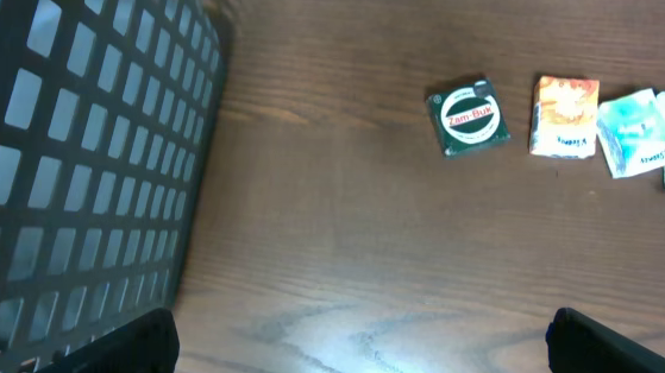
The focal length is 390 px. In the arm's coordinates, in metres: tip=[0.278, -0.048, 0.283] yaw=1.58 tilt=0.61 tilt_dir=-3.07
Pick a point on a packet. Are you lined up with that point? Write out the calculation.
Packet: pixel (637, 136)
Going straight down, the gripper lands at: (370, 271)
Error right in the image ~ 0.245 m
Error up in the image ~ 0.127 m
Image right, in the arm's axes = (cos(yaw), sin(yaw)) = (cos(1.58), sin(1.58)) = (-0.009, 1.000)
Image up, in the arm's axes = (-sin(yaw), cos(yaw)) = (-1.000, -0.009)
Move = error right * image right + error up * image up = 0.245 * (-0.009, 1.000) + 0.127 * (-1.000, -0.009) = (-0.129, 0.244) m
Goal = tip + move = (0.278, -0.048) + (-0.129, 0.244) = (0.149, 0.196) m
Distance to move = sqrt((-0.129)**2 + 0.244**2) = 0.276 m
Lined up (within 0.02 m)? 0.276 >= 0.02, so no
